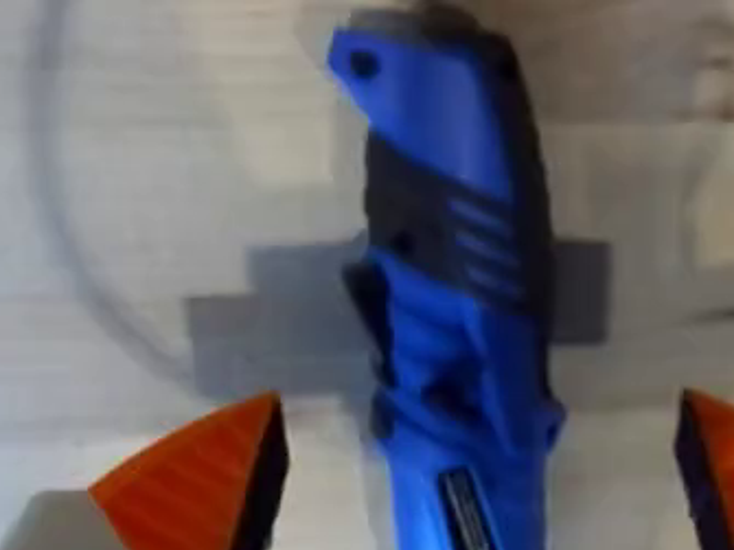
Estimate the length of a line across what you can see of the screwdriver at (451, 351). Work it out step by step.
Real span ≈ 4.8 cm
Opposite edges: (371, 358), (548, 343)
Span in the image = √((548 − 371)² + (358 − 343)²) = 178 px
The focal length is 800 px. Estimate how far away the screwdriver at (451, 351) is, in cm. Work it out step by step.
Distance = focal length × real span ÷ span in the image = 800 × 4.8 ÷ 178 = 21.6 cm
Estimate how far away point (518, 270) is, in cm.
20.2
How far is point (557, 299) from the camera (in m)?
0.246
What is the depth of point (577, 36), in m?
0.212
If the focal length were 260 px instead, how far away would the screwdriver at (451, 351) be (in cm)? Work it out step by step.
Distance = focal length × real span ÷ span in the image = 260 × 4.8 ÷ 178 = 7.0 cm
